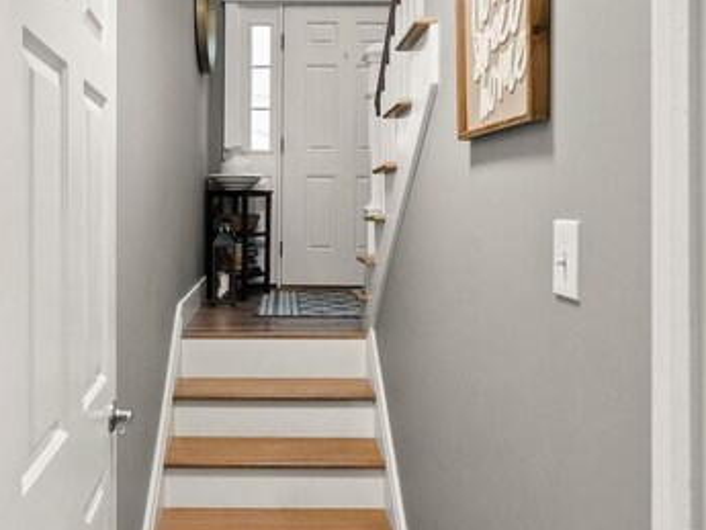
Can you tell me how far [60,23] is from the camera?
1123mm

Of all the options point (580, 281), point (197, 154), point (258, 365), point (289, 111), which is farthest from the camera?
point (289, 111)

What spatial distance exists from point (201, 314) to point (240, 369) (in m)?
0.75

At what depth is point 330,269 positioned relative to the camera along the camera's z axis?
5389mm

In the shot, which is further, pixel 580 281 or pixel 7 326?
pixel 580 281

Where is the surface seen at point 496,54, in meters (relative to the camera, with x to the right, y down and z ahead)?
(0.27, -0.41, 1.47)

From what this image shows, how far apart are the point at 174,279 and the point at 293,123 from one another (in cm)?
232

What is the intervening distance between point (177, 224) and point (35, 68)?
2321 mm

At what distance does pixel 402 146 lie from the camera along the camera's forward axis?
254 centimetres

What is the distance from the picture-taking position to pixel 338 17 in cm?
527

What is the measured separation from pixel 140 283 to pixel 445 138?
1.05 metres

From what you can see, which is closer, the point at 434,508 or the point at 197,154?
the point at 434,508

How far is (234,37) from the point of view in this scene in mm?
5141

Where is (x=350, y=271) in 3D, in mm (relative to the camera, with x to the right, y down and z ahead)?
(-25, 39, 5417)

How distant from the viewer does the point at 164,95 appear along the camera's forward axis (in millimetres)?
2827

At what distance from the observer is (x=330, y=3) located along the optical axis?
5217 millimetres

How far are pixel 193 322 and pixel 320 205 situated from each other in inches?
77.9

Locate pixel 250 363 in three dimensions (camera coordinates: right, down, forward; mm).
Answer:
(-439, 415, 3225)

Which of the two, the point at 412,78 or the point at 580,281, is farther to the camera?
the point at 412,78

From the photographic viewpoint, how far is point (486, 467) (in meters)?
1.66

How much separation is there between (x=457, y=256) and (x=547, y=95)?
0.67 metres

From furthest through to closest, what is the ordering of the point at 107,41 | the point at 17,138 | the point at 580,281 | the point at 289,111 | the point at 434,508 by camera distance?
1. the point at 289,111
2. the point at 434,508
3. the point at 107,41
4. the point at 580,281
5. the point at 17,138

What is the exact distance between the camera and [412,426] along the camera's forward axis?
2406 mm
